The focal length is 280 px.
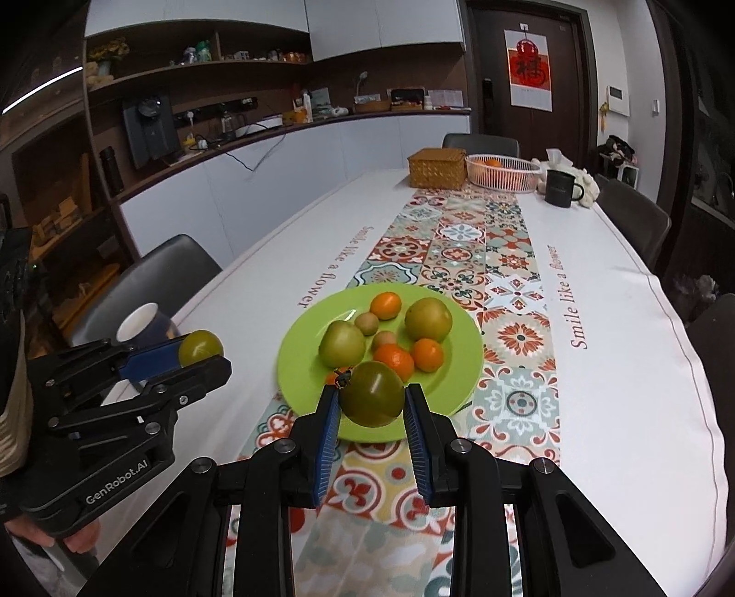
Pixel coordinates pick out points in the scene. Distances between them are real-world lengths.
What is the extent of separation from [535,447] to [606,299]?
0.942 ft

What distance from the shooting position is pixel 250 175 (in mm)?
1067

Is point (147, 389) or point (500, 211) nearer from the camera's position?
point (147, 389)

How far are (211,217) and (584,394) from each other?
121.7 cm

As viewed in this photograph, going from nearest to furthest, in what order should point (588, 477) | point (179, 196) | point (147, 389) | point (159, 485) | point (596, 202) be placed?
1. point (147, 389)
2. point (588, 477)
3. point (159, 485)
4. point (596, 202)
5. point (179, 196)

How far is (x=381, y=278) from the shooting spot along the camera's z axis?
0.422m

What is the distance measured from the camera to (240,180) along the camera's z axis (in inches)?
40.59

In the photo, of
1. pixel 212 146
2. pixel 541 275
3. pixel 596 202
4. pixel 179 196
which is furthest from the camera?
pixel 212 146

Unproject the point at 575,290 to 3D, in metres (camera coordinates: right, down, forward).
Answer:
(0.311, -0.040, 0.350)

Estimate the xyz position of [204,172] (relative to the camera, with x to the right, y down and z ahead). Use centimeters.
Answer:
(-64.4, -55.3, 84.8)

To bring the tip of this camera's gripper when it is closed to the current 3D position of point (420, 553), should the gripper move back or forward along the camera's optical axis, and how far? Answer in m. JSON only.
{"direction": "forward", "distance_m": 0.022}

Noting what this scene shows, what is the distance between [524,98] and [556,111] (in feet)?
0.894

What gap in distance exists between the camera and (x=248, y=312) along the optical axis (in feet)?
1.310

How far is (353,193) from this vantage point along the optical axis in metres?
0.805

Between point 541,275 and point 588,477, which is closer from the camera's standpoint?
point 588,477

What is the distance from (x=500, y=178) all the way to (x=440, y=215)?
292 millimetres

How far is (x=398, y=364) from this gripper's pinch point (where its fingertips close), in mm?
123

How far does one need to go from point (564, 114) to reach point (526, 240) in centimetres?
197.9

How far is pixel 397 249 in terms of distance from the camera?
0.487 m

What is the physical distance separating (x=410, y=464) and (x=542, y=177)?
0.869 meters

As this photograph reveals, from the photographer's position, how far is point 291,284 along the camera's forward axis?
444mm

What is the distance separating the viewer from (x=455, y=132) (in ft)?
4.747

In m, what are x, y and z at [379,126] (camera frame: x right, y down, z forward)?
(0.050, -1.255, 1.571)

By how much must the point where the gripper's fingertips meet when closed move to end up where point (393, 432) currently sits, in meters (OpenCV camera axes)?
(0.017, 0.058, 0.088)

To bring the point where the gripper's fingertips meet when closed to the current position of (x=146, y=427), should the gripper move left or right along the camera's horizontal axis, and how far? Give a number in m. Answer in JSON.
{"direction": "left", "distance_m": 0.088}

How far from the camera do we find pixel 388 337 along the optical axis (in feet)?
0.947

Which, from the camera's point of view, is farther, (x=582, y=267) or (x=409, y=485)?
(x=582, y=267)
